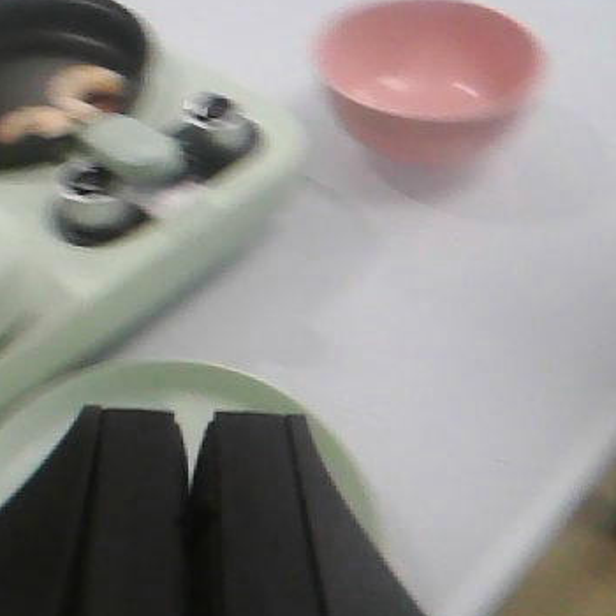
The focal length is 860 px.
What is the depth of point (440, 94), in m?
0.558
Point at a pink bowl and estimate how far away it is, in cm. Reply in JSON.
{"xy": [426, 74], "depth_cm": 56.7}
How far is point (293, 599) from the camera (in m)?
0.077
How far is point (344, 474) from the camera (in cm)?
36.9
